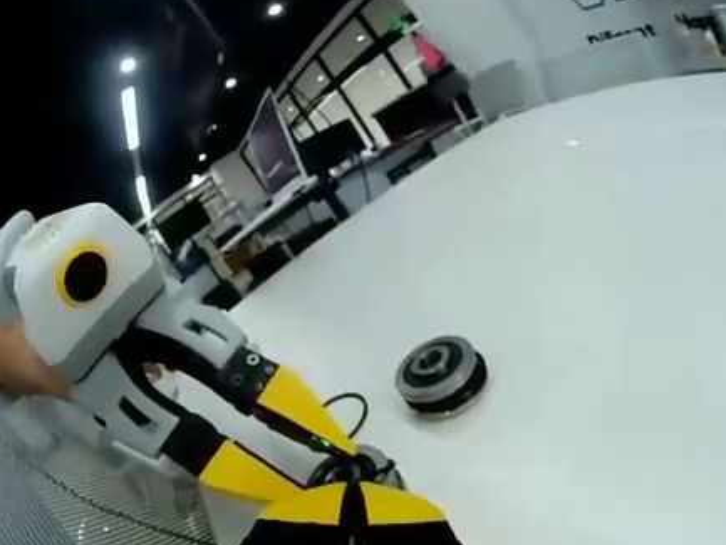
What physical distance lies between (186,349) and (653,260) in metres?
0.255

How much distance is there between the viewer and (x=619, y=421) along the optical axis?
0.099 m

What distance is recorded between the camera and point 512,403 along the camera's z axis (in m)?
0.139

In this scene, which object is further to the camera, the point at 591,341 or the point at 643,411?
the point at 591,341

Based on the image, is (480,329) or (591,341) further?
(480,329)

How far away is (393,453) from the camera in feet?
0.489

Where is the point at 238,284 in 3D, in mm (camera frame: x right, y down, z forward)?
(-1269, 107, 3478)

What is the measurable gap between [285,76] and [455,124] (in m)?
2.272

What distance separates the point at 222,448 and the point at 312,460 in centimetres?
6.9

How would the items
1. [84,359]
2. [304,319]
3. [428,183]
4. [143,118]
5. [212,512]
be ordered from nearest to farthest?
[84,359], [212,512], [304,319], [428,183], [143,118]

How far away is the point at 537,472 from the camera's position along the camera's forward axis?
0.339 feet

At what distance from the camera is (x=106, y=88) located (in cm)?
188.8

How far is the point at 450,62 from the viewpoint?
6.217ft

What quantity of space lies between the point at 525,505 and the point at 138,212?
4.714m

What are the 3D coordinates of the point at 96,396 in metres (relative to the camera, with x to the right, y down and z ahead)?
(-0.123, 0.054, 0.121)

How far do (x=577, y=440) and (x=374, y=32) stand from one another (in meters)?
3.398

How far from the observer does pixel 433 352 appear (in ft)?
0.555

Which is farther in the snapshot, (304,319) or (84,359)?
(304,319)

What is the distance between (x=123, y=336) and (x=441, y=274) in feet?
0.758

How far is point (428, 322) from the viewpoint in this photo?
23.2 cm

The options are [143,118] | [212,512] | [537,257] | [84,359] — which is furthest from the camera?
[143,118]

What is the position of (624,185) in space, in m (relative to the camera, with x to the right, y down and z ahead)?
(0.226, -0.082, 0.240)

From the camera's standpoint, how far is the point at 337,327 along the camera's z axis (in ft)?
0.979
